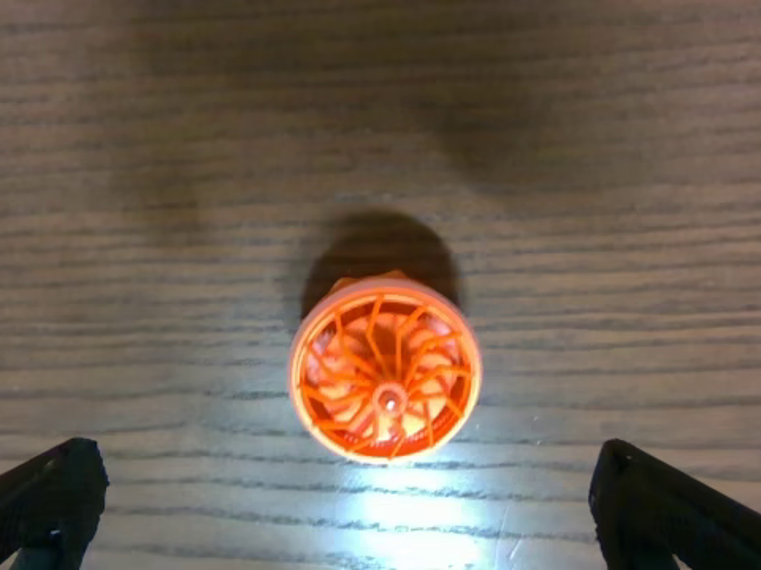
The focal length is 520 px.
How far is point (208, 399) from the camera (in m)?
0.165
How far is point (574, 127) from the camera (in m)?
0.145
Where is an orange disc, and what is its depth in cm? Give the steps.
Position in the image: (386, 363)
Endpoints: (300, 329), (470, 414)
Size in pixels = sqrt((470 - 300)^2 + (414 - 329)^2) = 190 px
Physical size ≈ 5.0 cm
Distance = focal length * physical size / size in pixels = 520 * 5.0 / 190 = 13.7 cm
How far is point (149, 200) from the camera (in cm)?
15.1
